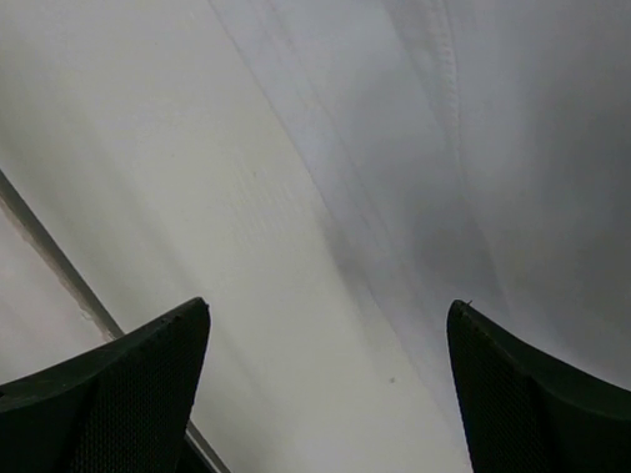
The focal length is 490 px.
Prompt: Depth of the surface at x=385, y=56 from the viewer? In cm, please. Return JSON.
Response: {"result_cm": 16.4}

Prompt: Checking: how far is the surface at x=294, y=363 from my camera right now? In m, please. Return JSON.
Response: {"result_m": 0.292}

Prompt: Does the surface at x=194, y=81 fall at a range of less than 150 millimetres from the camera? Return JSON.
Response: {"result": false}

